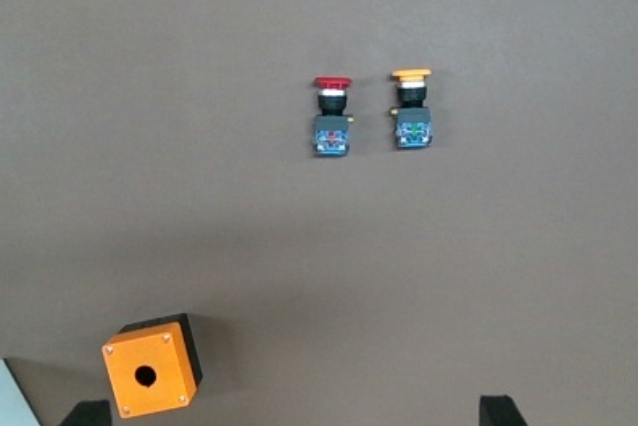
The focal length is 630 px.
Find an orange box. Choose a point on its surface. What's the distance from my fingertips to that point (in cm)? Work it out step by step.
Where the fingertips would meet: at (296, 409), depth ≈ 16.4 cm
Orange box: at (152, 363), depth ≈ 61.1 cm
Ahead = object depth - fingertip depth = 61.1 - 16.4 = 44.7 cm
Right of the fingertips ≈ -17.1 cm
Down from the fingertips ≈ 11.9 cm
Total distance = √(ahead² + right² + down²) = √(44.7² + (-17.1)² + 11.9²) = 49.3 cm
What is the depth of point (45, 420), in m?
0.685
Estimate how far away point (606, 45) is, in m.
0.631
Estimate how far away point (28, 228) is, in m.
0.663
